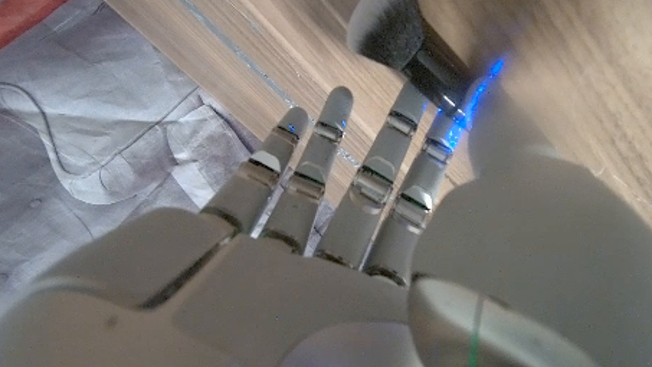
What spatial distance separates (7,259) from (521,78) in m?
0.614

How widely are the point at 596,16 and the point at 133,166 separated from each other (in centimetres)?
56.2

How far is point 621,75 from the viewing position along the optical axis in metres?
0.095

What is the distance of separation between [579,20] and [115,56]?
23.14 inches

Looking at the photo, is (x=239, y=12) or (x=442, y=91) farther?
(x=239, y=12)

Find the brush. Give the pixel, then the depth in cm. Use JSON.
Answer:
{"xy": [409, 42], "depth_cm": 12.4}

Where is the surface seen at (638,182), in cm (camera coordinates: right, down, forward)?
(12.9, -0.1, 12.0)

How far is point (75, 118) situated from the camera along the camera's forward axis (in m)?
0.494

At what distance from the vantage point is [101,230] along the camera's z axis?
1.627 ft

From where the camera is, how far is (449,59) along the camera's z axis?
12.6 cm

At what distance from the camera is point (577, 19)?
91 mm

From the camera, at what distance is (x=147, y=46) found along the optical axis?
52.2cm

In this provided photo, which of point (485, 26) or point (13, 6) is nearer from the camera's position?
point (485, 26)

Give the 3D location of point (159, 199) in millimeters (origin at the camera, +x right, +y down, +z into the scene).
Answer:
(-255, 22, 522)

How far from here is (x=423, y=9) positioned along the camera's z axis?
0.125m

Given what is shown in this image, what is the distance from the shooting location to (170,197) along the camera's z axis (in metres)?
0.526

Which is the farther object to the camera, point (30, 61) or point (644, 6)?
point (30, 61)

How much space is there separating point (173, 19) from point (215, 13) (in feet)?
0.368
